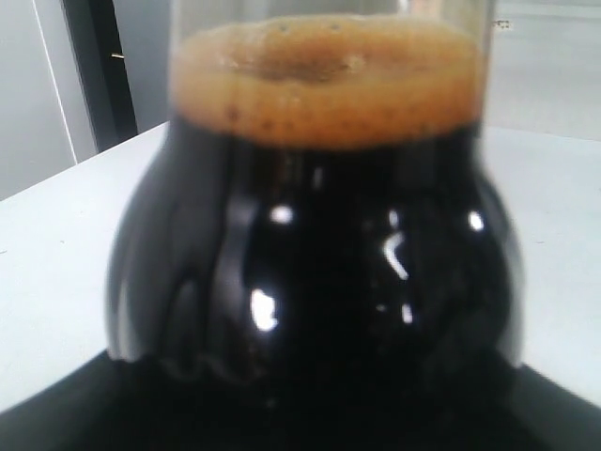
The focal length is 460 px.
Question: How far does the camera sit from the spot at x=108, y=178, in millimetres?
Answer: 439

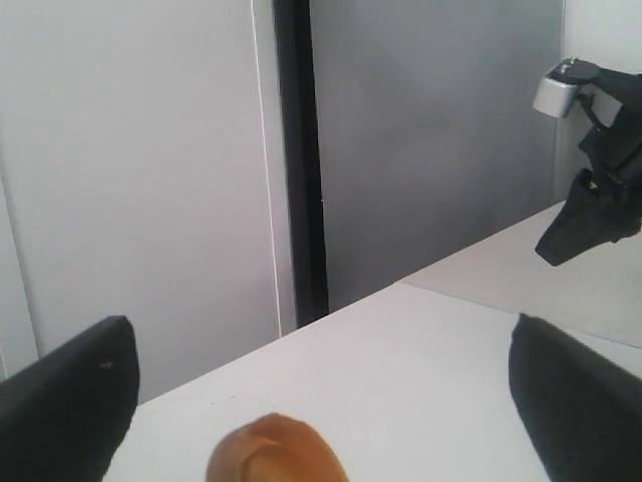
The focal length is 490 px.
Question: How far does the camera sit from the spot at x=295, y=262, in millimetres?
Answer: 1207

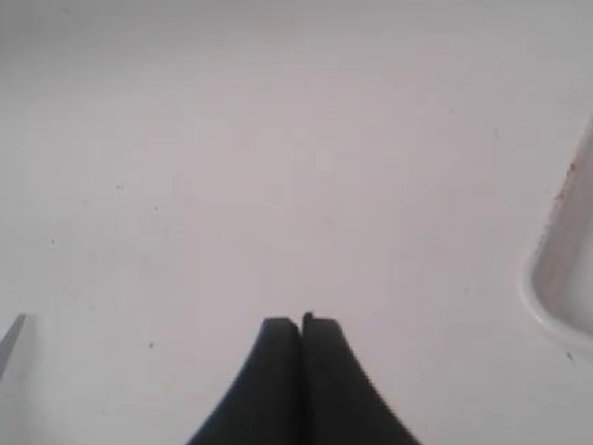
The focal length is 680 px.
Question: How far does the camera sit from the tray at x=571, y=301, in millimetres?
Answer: 308

